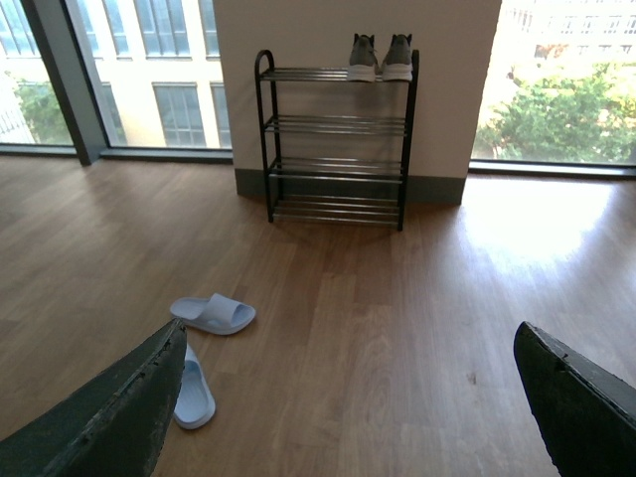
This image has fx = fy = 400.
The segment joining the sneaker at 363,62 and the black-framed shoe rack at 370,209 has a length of 1.7 feet.
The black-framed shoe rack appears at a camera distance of 4.8 feet.
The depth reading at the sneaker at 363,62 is 3.7 feet.
